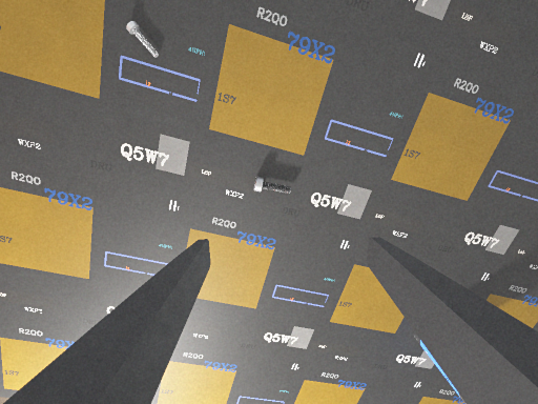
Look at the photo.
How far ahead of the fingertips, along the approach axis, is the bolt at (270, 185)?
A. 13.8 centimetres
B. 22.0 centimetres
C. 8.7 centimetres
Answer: A
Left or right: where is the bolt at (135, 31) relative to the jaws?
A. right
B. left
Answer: B
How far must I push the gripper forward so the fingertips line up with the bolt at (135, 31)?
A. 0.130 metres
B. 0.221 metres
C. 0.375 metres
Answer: A
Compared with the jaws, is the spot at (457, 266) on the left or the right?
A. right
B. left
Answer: A
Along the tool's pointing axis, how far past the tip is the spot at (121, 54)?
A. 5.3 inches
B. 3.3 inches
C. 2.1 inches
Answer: A
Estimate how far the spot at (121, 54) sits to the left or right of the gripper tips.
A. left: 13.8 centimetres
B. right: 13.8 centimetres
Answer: A
